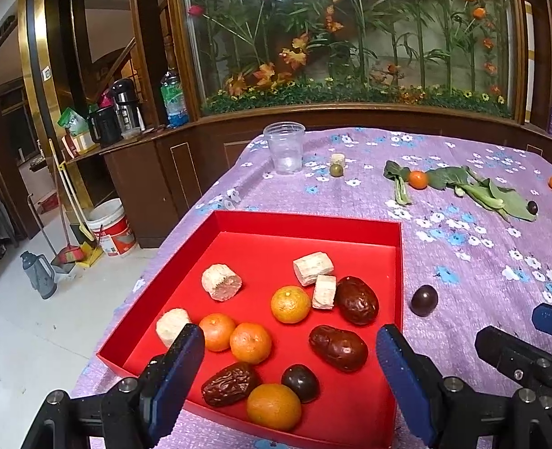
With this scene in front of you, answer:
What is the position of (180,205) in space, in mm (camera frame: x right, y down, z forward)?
(-560, -115, 1557)

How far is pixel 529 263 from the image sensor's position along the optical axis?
234 mm

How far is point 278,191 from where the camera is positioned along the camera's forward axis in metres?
0.46

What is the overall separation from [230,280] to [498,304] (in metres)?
0.27

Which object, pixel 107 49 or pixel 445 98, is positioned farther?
pixel 107 49

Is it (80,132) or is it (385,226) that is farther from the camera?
(80,132)

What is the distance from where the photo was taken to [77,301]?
54.69 inches

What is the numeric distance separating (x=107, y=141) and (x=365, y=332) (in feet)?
5.52

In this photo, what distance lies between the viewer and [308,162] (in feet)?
1.83

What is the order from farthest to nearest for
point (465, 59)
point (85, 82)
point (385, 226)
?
1. point (85, 82)
2. point (465, 59)
3. point (385, 226)

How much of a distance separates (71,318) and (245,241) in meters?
1.60

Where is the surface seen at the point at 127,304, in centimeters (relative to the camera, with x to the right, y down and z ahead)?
(-16.8, 8.5, 27.1)

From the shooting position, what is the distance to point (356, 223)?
0.986ft

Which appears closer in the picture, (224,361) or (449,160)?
(224,361)

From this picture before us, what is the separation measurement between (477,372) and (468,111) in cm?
145.8

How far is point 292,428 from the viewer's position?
151 millimetres

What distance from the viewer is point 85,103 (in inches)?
61.85

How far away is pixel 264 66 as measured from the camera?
4.046 ft

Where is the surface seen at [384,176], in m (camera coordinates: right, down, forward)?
(0.190, -0.088, 0.462)

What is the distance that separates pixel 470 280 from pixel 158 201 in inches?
62.36

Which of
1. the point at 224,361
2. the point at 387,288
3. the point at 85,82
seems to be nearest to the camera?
the point at 224,361

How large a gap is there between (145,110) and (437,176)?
63.23 inches

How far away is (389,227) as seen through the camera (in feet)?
0.94
